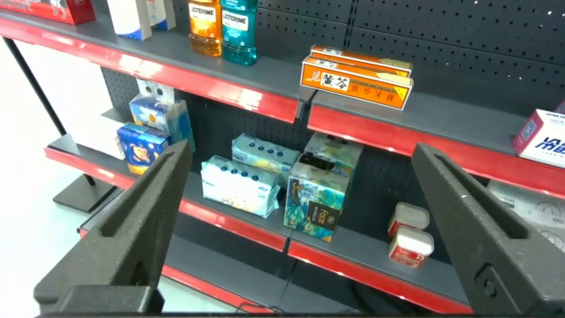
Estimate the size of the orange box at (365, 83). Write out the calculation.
Real size ~ 18.6 cm
Edges: (302, 68), (409, 94)
Size in pixels = sqrt((409 - 302)**2 + (94 - 68)**2) = 110 px
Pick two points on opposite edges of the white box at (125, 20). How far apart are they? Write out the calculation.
Real size ~ 7.6 cm
Edges: (112, 20), (148, 20)
Size in pixels = 148 - 112 = 36 px
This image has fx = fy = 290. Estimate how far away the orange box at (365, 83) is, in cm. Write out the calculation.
Distance = focal length * real size / size in pixels = 290 * 18.6 / 110 = 49.0 cm
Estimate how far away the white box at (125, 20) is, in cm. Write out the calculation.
Distance = focal length * real size / size in pixels = 290 * 7.6 / 36 = 61.2 cm
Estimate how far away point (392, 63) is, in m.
0.529
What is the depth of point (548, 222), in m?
0.680
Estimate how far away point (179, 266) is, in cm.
99.0
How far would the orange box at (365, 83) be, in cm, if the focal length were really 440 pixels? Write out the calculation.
Distance = focal length * real size / size in pixels = 440 * 18.6 / 110 = 74.4 cm
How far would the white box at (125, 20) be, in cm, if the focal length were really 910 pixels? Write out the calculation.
Distance = focal length * real size / size in pixels = 910 * 7.6 / 36 = 192.1 cm
